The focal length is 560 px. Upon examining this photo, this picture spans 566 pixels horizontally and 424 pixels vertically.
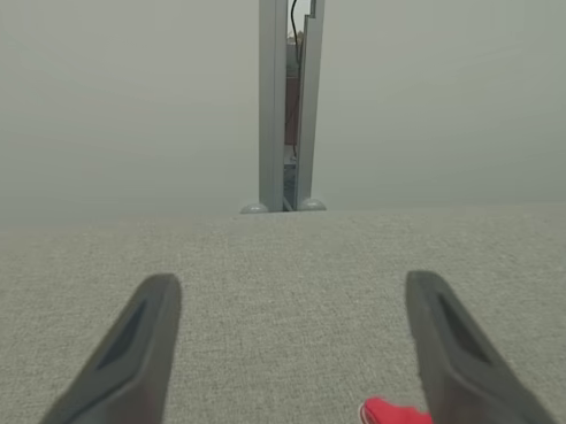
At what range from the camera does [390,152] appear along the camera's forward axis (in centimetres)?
71.2

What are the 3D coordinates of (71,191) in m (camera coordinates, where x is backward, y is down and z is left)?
(-0.677, -0.024, 0.249)

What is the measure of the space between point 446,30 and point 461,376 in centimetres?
64.0

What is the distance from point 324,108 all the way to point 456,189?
8.37 inches

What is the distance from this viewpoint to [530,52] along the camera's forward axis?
67.2 cm

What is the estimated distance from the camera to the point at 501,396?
0.074 metres

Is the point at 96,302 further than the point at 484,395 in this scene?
Yes

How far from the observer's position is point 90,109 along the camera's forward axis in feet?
2.087

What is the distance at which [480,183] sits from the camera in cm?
74.4

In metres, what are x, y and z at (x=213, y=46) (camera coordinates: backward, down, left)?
(-0.624, -0.179, 0.075)

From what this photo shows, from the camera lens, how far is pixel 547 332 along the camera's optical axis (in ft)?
0.936

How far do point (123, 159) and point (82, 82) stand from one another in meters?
0.095

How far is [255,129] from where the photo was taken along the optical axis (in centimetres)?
67.2

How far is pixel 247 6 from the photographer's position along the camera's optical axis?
0.610 metres

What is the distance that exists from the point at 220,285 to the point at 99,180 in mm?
403

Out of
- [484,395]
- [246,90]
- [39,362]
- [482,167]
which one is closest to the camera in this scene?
[484,395]

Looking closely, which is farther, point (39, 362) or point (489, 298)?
point (489, 298)

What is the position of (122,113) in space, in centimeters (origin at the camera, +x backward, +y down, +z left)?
(-64.3, -11.0, 17.9)

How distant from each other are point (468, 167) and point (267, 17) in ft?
1.046

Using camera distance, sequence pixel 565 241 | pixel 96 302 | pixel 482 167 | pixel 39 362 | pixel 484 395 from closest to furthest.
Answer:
pixel 484 395, pixel 39 362, pixel 96 302, pixel 565 241, pixel 482 167

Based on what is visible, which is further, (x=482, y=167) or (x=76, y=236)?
(x=482, y=167)

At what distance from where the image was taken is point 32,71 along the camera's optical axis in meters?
0.611

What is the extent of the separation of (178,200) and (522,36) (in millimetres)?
453
